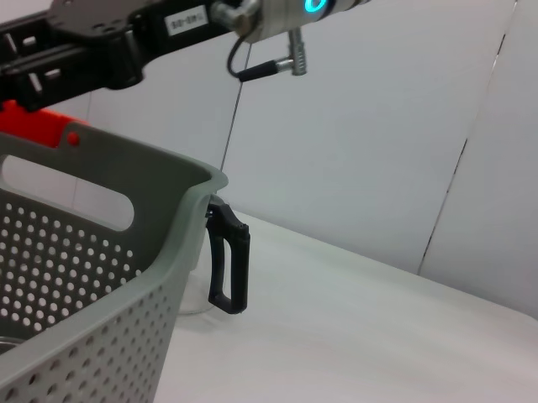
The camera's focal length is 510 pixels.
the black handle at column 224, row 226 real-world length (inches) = 4.2
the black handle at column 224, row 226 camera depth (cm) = 49.2
